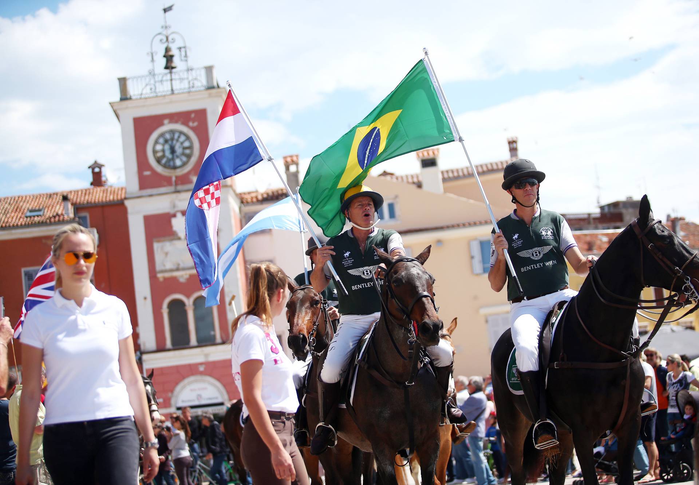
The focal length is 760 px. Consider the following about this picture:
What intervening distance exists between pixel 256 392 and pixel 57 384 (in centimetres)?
116

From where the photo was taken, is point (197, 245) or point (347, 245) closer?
point (347, 245)

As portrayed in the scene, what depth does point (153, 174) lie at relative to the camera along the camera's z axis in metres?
39.7

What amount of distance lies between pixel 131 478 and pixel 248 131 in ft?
19.5

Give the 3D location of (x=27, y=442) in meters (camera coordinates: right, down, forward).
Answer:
(-1.82, 1.13, 4.32)

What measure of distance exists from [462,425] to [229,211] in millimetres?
30950

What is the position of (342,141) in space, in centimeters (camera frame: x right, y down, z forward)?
(-8, -115, 870)

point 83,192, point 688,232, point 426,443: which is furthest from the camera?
point 688,232

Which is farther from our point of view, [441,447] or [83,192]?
[83,192]

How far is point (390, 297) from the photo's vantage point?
20.6 feet

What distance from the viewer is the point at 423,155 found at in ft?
138

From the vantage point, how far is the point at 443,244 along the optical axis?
124ft

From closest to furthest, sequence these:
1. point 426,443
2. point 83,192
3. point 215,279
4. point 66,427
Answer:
point 66,427 → point 426,443 → point 215,279 → point 83,192

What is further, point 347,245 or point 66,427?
point 347,245

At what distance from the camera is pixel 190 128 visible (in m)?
39.8

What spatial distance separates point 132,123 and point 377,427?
36.2 metres

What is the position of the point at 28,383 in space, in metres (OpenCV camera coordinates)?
(-1.83, 0.81, 4.36)

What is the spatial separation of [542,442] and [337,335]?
2.20 meters

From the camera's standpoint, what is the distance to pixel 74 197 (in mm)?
44188

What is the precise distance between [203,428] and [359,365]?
1630 cm

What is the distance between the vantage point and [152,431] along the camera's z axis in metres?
4.63

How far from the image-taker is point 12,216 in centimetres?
4353

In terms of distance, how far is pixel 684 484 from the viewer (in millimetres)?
8805
